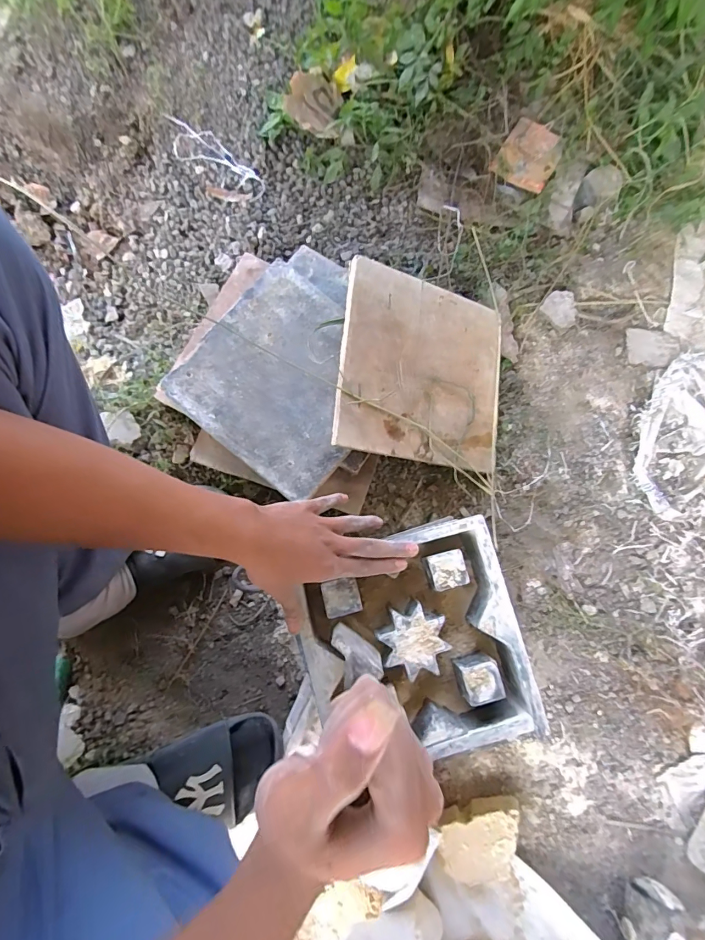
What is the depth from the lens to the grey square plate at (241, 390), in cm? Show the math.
Edge pixels: (346, 273), (215, 440)
Real span across the line of sight ≈ 28.3 cm
Apparent span = √((346 - 215)² + (440 - 273)²) = 212 px
Focal length ≈ 430 px
Distance = focal length × real span / apparent span = 430 × 28.3 / 212 = 57.4 cm
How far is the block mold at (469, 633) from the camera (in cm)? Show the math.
Edge pixels: (392, 536), (458, 754)
Real span across the line of sight ≈ 25.6 cm
Apparent span = √((458 - 392)² + (754 - 536)²) = 228 px
Distance = focal length × real span / apparent span = 430 × 25.6 / 228 = 48.3 cm
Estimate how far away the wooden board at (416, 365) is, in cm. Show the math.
Edge pixels: (410, 275), (412, 461)
Real span across the line of sight ≈ 24.8 cm
Apparent span = √((412 - 410)² + (461 - 275)²) = 186 px
Distance = focal length × real span / apparent span = 430 × 24.8 / 186 = 57.3 cm
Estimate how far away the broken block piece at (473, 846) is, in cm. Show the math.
Edge pixels: (478, 798), (478, 885)
Real span across the line of sight ≈ 10.8 cm
Apparent span = 885 - 798 = 87 px
Distance = focal length × real span / apparent span = 430 × 10.8 / 87 = 53.4 cm
